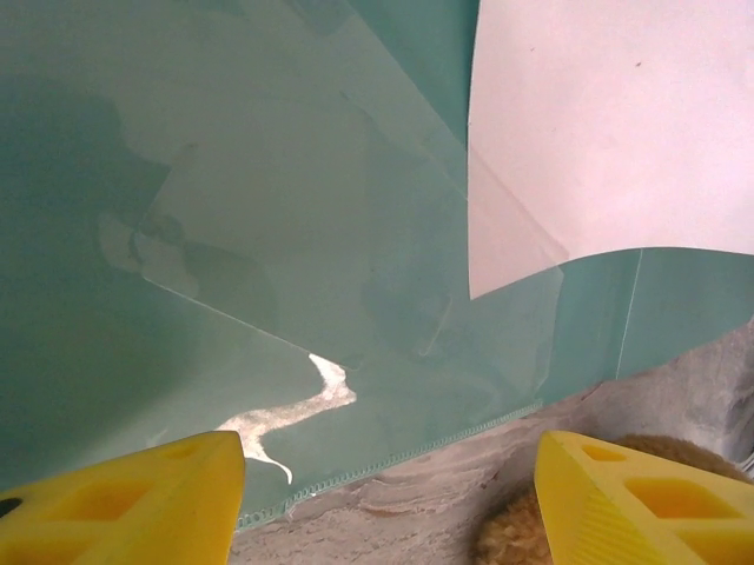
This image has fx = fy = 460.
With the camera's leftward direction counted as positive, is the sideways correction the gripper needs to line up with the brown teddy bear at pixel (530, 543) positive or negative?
Negative.

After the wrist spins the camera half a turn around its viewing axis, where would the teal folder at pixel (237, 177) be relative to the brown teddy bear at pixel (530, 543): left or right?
Right.

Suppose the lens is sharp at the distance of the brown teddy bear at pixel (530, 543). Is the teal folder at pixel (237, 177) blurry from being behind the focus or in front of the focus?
In front of the focus.

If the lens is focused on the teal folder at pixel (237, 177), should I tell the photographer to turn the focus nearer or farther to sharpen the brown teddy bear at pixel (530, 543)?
Farther.

